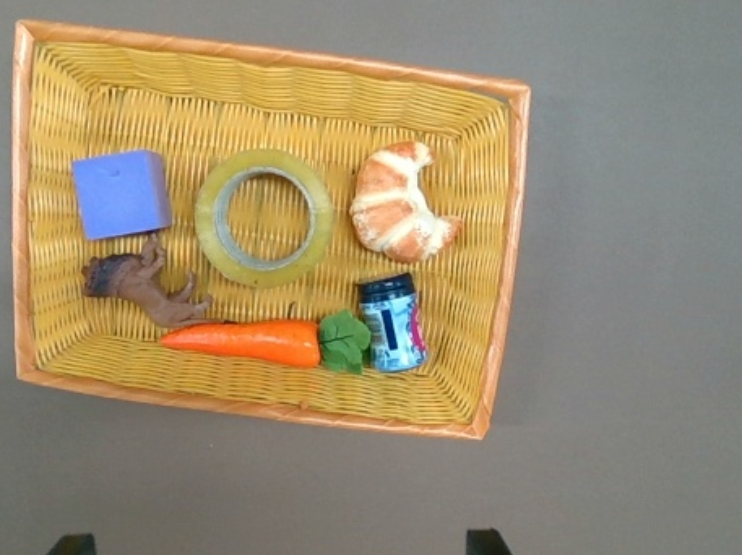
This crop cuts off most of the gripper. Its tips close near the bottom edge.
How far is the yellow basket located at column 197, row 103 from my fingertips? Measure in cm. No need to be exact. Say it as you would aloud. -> Forty-four centimetres.
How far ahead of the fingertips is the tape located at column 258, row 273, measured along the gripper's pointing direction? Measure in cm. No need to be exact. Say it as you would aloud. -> Thirty-six centimetres.
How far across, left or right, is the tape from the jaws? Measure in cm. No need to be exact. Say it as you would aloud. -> Left four centimetres.
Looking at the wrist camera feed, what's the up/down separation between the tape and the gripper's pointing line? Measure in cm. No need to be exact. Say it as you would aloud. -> Up five centimetres.
